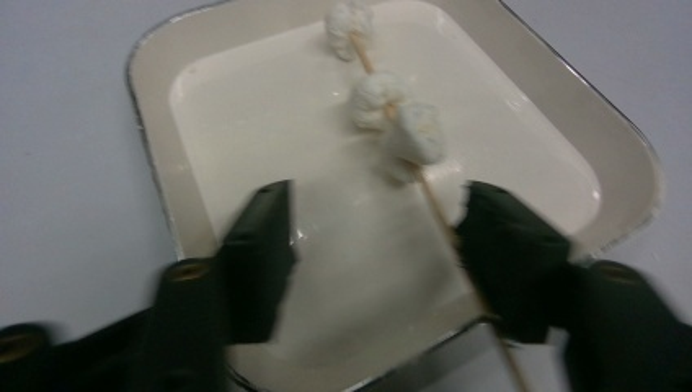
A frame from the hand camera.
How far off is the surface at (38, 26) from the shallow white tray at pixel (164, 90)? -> 0.085 m.
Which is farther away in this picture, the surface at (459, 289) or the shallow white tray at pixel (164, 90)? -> The shallow white tray at pixel (164, 90).
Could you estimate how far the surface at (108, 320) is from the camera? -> 0.106 m.
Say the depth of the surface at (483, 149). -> 0.135 m.
